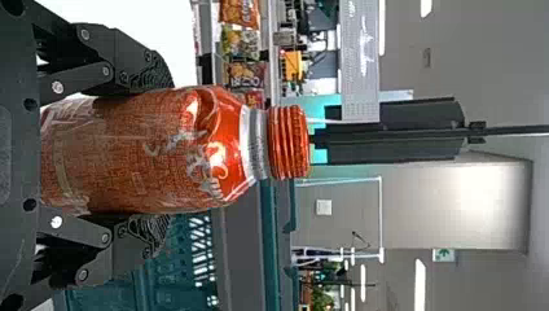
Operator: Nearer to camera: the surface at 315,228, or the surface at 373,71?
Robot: the surface at 373,71
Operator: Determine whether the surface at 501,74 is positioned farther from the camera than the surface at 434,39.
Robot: no
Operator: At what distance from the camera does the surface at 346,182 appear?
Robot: about 2.28m
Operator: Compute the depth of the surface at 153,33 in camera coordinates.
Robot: about 0.54m
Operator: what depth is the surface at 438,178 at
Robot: about 2.16m
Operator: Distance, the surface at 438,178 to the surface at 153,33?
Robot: about 2.25m
